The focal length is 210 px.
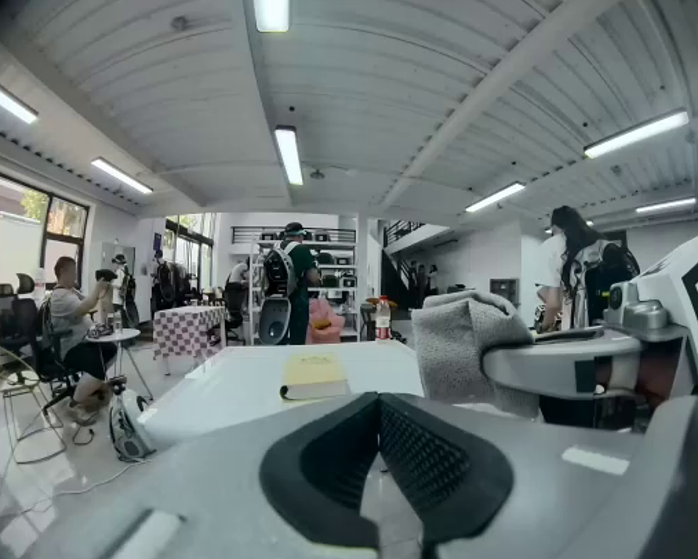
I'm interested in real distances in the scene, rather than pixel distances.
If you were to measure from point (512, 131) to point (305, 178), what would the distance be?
10.789ft

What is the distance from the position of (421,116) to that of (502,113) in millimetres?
950

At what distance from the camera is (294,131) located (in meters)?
1.924

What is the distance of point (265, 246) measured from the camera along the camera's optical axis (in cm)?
429.9

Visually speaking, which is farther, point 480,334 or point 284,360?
point 284,360

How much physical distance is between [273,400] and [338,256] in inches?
160.15

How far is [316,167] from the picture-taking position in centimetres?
327.6

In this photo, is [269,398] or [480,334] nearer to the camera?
[480,334]

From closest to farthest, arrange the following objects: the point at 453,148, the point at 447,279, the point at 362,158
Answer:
the point at 453,148, the point at 362,158, the point at 447,279

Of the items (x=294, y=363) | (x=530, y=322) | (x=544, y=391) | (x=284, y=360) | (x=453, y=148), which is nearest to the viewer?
(x=544, y=391)

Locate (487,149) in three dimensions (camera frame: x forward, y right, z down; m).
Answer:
(2.302, 1.885, -1.883)

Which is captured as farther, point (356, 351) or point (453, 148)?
point (453, 148)

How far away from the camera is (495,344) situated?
0.117 metres

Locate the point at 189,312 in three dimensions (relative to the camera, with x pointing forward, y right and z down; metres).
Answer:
(2.184, -1.888, 0.362)

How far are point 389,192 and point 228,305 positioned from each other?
3.866m

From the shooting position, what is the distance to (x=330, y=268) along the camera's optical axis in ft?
13.645

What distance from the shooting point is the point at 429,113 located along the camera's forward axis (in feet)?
6.337

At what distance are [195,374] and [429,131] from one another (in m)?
3.132

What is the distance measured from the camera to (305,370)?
548mm

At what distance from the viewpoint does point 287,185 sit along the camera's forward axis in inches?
144.95

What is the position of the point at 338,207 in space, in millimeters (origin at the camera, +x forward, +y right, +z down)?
(4660, -254, -1632)

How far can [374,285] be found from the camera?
6.669 m

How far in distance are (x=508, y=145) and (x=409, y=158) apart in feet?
4.776
